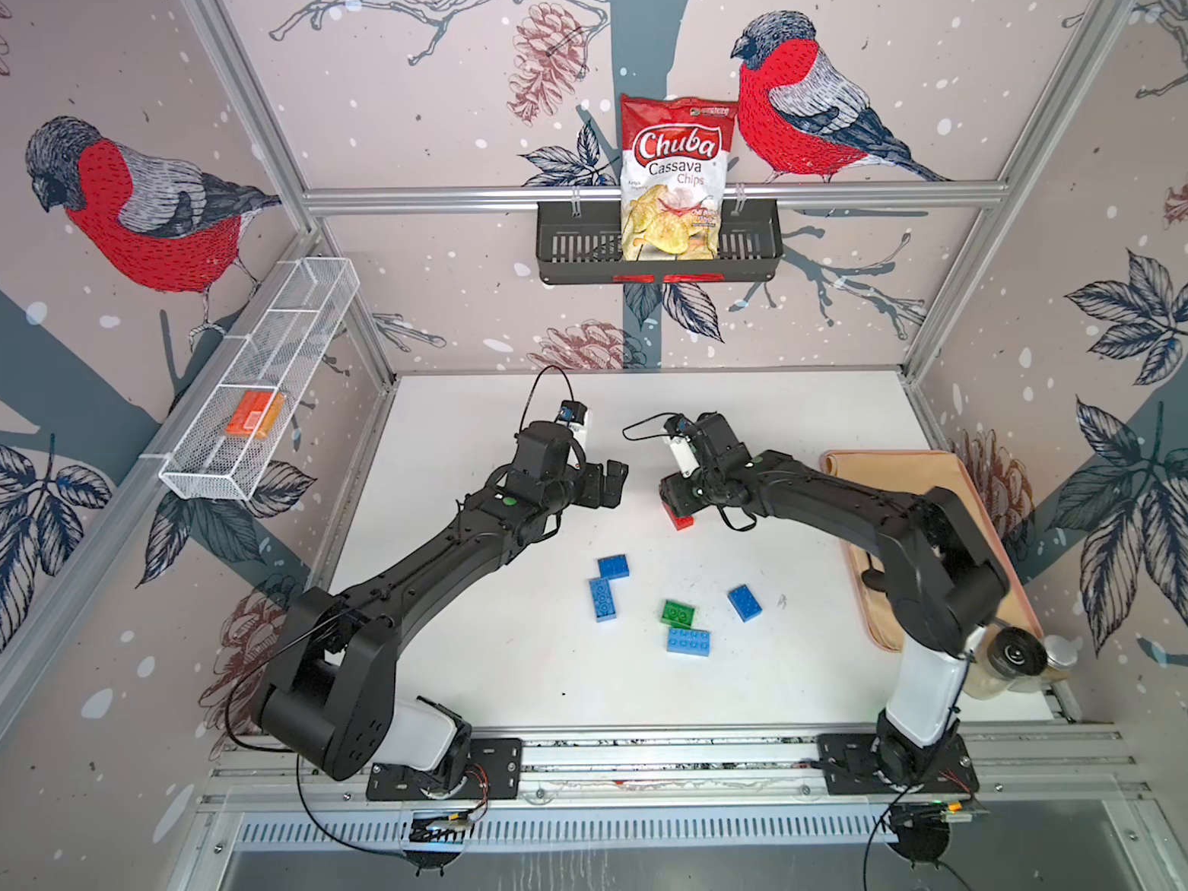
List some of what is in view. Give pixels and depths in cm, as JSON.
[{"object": "black wire basket", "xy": [573, 242], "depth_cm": 96.3}, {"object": "long blue lego brick", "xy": [604, 610], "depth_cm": 88.0}, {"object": "green lego brick", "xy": [678, 615], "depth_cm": 87.5}, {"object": "orange red block", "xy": [254, 415], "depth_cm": 72.4}, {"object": "Chuba cassava chips bag", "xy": [674, 149], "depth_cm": 86.6}, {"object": "small blue lego brick", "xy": [614, 567], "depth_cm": 91.5}]
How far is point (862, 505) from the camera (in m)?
0.564
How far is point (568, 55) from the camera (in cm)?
82.0
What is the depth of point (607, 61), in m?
0.823
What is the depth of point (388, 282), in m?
1.100
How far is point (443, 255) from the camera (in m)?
1.072
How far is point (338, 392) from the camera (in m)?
1.113
